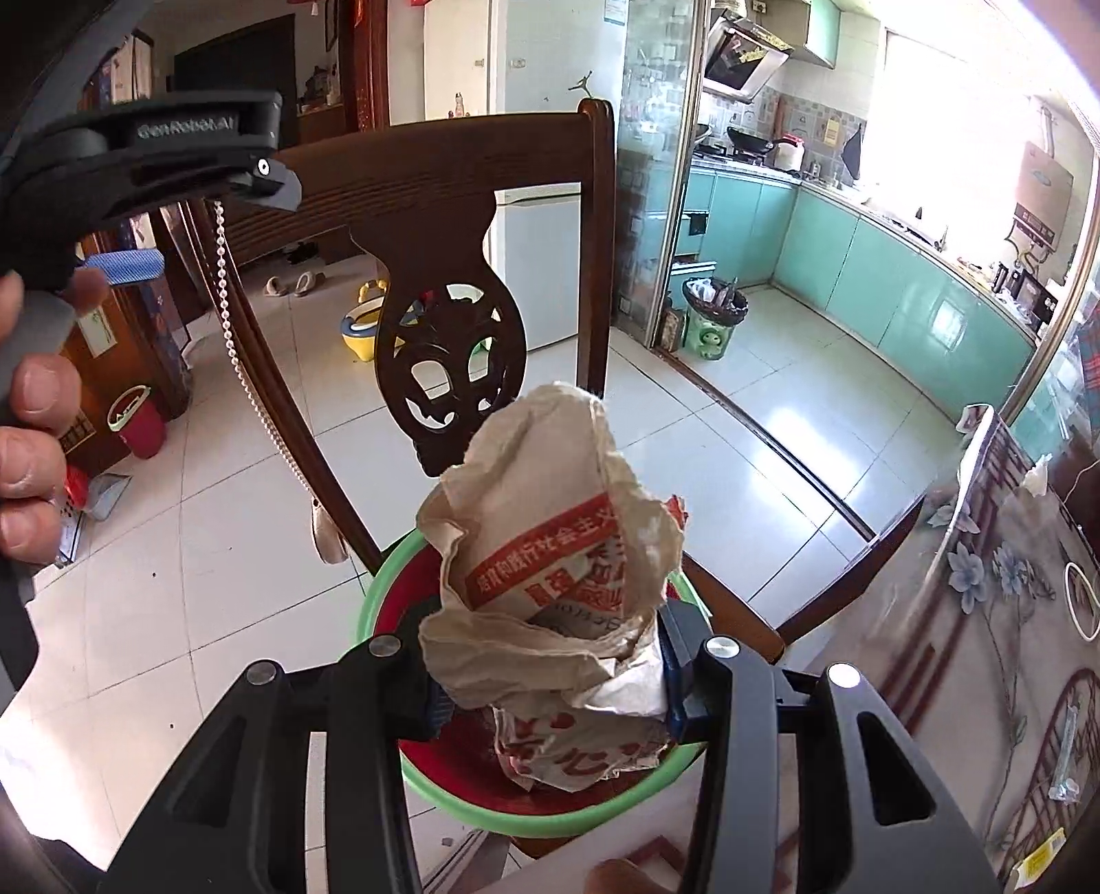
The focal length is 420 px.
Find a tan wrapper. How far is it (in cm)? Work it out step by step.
Position in the image: (551, 541)
Endpoints: (440, 589), (664, 585)
Apparent size = sqrt((664 - 440)**2 + (589 - 585)**2) = 224 px
Physical size ~ 4.7 cm
Distance from the camera = focal length * physical size / apparent size = 420 * 4.7 / 224 = 8.8 cm
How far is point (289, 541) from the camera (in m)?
1.02
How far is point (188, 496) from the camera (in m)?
1.08
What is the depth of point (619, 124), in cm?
122.4
